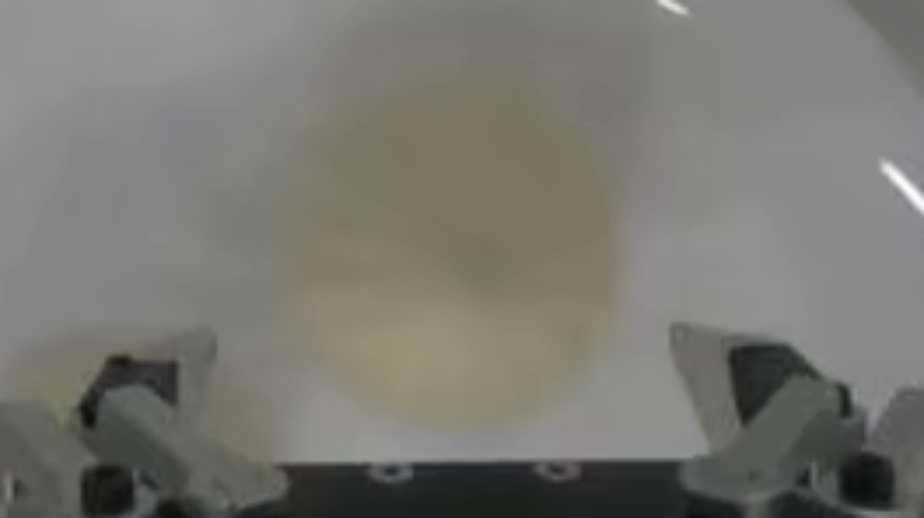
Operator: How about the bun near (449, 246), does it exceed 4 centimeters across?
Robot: yes
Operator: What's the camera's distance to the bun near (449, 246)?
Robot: 28.1 centimeters
